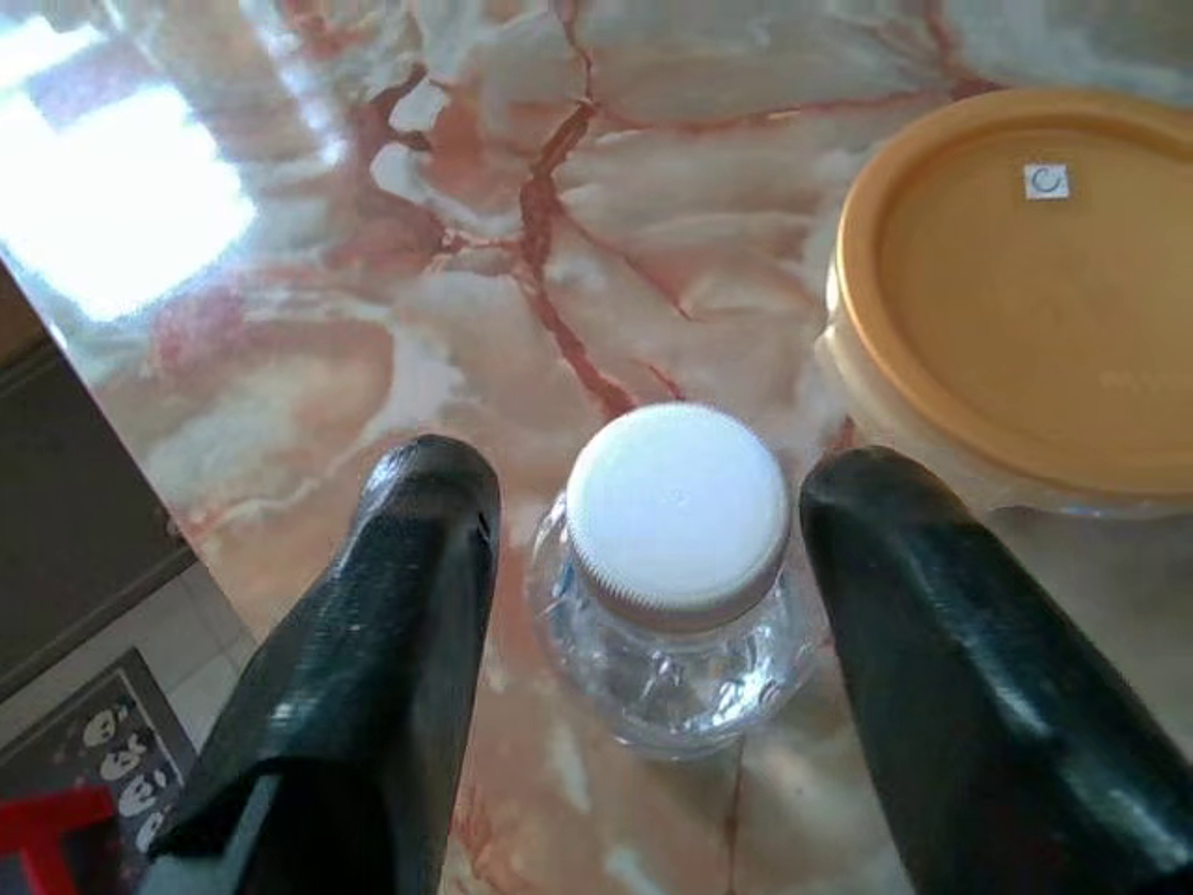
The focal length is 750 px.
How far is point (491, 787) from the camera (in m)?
0.208
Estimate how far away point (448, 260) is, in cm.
28.4
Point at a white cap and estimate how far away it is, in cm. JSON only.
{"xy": [677, 493], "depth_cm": 9.6}
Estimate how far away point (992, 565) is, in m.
0.073
